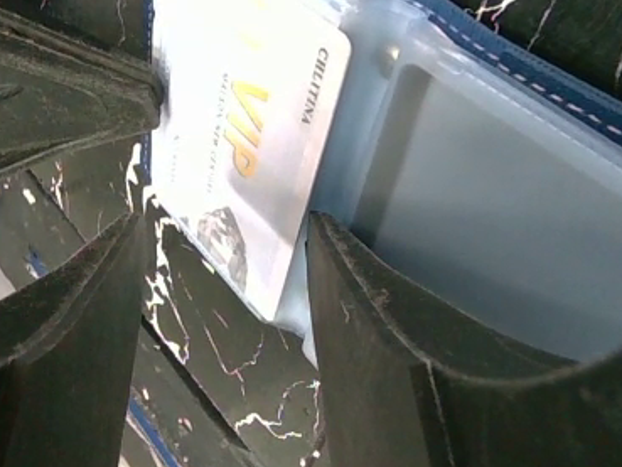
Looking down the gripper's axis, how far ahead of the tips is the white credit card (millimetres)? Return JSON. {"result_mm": 23}
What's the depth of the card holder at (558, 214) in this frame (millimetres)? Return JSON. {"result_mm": 103}
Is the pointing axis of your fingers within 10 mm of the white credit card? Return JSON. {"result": false}
